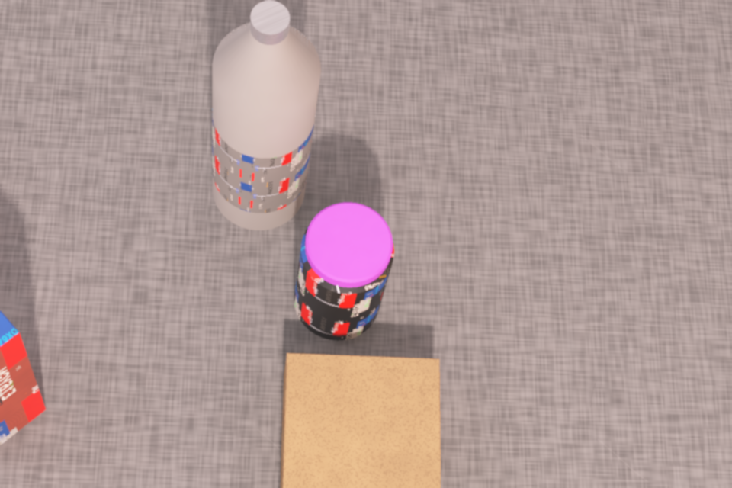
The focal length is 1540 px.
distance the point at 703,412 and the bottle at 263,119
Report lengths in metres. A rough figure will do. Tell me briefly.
Estimated: 0.5 meters.
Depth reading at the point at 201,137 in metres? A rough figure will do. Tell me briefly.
Maybe 1.5 meters.
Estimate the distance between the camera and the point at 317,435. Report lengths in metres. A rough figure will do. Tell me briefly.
1.3 meters or so.
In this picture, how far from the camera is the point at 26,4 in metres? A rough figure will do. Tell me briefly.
1.5 meters or so.
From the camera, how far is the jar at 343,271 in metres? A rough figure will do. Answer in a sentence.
It's 1.3 meters away.
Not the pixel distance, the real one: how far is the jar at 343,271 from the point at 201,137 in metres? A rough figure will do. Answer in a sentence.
That's roughly 0.3 meters.
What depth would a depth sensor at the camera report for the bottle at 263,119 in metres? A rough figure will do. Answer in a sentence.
I'd estimate 1.2 meters.
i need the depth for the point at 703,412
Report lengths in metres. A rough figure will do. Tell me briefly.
Close to 1.4 meters.
